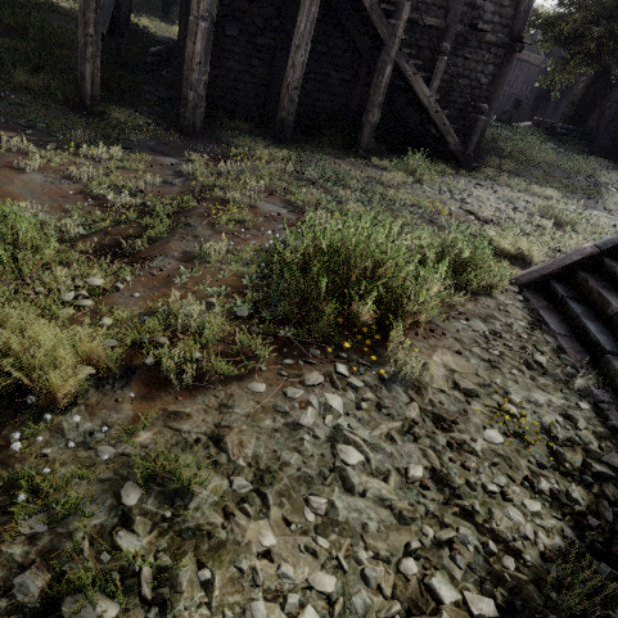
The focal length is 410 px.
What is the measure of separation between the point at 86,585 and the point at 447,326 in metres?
3.69

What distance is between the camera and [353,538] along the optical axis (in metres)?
2.18

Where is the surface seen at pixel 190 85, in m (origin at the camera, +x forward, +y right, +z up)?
(9.60, -2.80, 5.27)

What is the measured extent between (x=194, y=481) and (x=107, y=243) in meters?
4.44

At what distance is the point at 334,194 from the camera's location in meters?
7.64

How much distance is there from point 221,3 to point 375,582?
13168 millimetres

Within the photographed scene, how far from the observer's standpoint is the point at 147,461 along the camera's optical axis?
2282 millimetres

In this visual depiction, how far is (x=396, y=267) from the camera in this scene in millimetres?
4036

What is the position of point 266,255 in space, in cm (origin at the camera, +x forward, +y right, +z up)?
(463, -49, 61)

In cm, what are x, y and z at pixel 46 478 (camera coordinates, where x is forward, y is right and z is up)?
(193, -126, -81)

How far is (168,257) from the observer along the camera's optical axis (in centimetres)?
460

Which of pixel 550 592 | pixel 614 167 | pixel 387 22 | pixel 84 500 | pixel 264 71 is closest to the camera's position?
pixel 84 500

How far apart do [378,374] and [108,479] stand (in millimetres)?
2100

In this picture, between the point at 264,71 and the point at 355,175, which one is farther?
the point at 264,71

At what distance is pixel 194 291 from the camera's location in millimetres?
3898

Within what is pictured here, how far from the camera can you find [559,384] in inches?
153

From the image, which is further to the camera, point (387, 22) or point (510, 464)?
point (387, 22)

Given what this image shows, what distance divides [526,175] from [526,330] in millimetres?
11739

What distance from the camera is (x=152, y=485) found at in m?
2.18

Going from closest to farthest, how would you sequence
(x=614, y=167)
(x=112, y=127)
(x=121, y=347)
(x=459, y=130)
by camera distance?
1. (x=121, y=347)
2. (x=112, y=127)
3. (x=459, y=130)
4. (x=614, y=167)

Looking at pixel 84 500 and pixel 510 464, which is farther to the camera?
pixel 510 464

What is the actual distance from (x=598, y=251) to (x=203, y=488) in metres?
5.53

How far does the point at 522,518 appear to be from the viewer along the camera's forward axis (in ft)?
8.26
